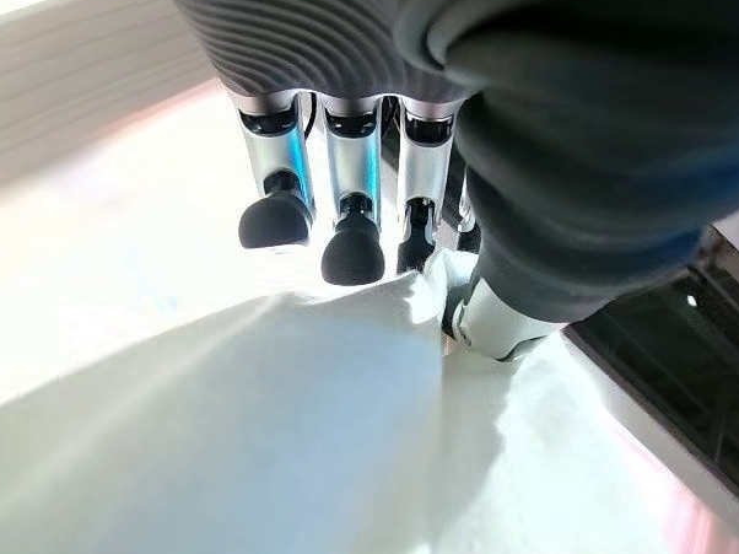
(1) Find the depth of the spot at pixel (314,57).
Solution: Approximately 0.081 metres.
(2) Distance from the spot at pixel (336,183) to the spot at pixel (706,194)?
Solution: I get 0.121 metres.
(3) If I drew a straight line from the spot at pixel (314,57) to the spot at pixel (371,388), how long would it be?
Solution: Approximately 0.088 metres.
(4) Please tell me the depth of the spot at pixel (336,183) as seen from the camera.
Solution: 0.155 metres or so.
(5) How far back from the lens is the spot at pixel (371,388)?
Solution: The depth is 0.118 metres.
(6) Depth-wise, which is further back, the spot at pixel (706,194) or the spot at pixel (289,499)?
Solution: The spot at pixel (289,499) is more distant.
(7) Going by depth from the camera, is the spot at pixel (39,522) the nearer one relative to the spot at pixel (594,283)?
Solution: no
